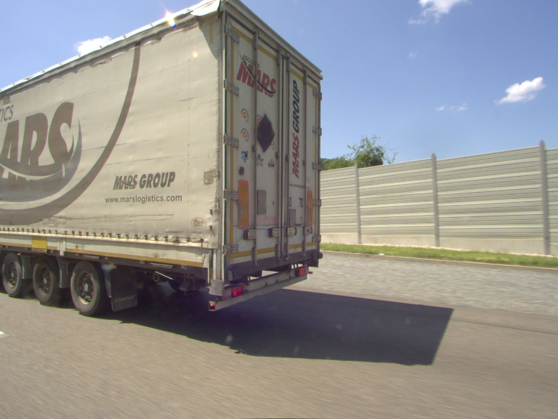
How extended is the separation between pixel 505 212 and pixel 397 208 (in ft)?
14.9

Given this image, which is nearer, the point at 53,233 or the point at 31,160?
the point at 53,233

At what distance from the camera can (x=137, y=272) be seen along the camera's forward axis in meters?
4.96

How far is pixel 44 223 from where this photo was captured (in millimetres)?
5948

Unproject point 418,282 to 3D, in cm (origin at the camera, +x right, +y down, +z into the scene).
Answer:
(331, 168, 807)

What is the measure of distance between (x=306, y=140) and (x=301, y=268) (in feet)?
5.47

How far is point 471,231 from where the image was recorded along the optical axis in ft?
48.6

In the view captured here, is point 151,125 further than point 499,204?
No

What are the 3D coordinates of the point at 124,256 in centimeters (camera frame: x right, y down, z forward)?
(-218, 63, 483)

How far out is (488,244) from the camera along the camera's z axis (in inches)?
567

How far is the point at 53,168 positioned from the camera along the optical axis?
5.78 metres

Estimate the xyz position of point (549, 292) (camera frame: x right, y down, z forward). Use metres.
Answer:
(5.49, 1.62, 6.89)

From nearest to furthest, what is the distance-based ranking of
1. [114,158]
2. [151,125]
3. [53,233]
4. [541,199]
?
1. [151,125]
2. [114,158]
3. [53,233]
4. [541,199]

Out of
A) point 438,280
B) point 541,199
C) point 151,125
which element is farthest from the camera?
point 541,199

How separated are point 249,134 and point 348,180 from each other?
15.7m

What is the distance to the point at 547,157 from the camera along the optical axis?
13.1 metres

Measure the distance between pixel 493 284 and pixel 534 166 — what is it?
27.1 feet

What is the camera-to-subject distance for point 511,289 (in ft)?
23.9

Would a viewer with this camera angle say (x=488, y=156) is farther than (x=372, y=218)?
No

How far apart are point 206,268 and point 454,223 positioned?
14.3 metres

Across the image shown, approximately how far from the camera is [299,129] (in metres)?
4.59

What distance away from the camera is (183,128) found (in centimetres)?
419

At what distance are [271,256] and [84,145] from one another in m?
3.52
